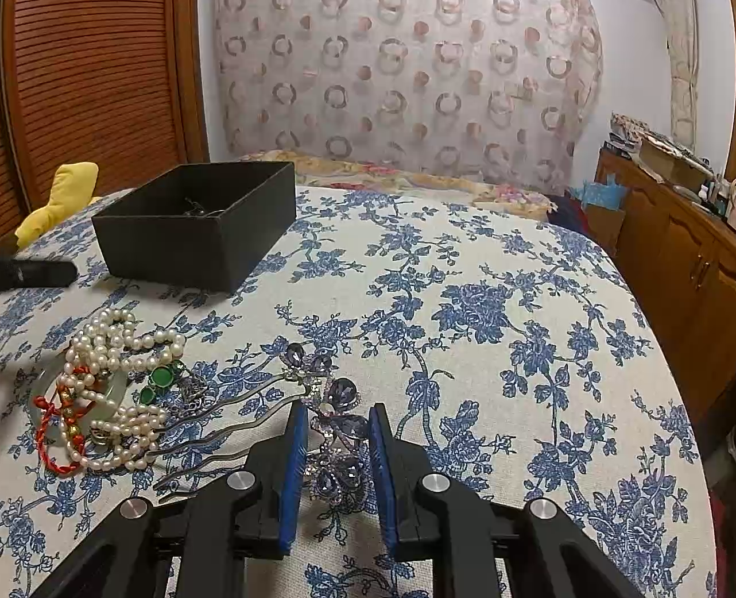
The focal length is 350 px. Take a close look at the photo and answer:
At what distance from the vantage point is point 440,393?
168mm

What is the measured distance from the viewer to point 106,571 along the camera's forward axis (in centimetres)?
4.0

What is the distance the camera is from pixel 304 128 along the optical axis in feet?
6.541

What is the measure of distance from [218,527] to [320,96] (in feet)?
7.270

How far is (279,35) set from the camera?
5.390ft

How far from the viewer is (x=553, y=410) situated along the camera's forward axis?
160mm

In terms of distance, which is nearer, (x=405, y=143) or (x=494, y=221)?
(x=494, y=221)

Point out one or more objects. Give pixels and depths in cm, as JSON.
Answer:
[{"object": "purple hair comb", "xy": [334, 445], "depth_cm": 11.7}, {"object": "black box", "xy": [194, 227], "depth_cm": 19.6}]

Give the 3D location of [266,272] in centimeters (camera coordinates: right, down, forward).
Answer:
(-7.4, -2.0, 25.0)

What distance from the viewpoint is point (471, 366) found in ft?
0.603

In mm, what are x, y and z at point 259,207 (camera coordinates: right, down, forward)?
(-77, -67, 243)

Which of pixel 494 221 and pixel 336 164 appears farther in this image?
pixel 336 164

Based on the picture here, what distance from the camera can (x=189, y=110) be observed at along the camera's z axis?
1.232 meters

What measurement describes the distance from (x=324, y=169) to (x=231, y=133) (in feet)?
3.808

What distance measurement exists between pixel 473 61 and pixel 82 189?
193.2 centimetres

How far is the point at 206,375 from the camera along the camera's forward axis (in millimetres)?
168

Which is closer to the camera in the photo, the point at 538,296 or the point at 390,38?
the point at 538,296

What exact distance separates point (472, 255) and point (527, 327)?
0.295 ft
